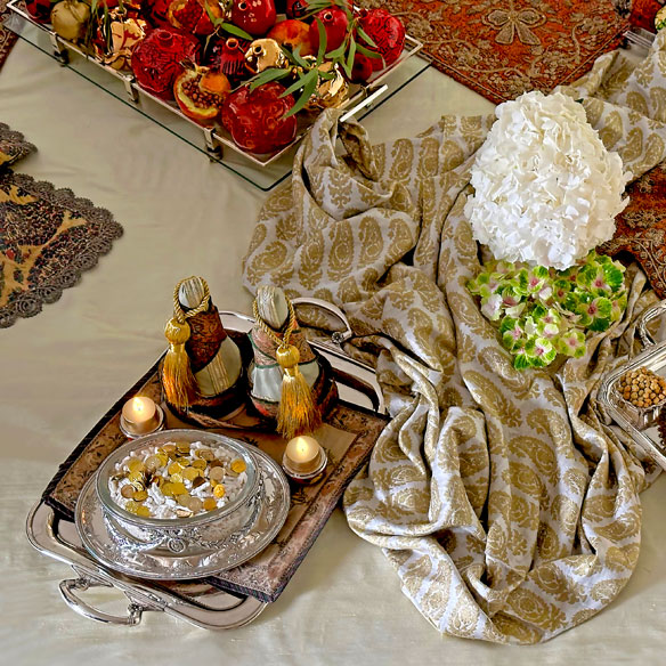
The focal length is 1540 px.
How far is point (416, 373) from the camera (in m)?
1.649
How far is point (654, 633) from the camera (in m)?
1.527
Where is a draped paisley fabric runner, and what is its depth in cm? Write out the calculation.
Position in the image: (449, 384)
Opposite edges: (436, 124), (513, 640)
Size in pixels = sqrt((513 - 436)^2 + (640 - 124)^2) = 522 px
Actual size: about 56.0 cm
Depth = focal length * actual size / size in pixels = 1540 * 56.0 / 522 = 165.2 cm
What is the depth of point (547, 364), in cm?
166.1
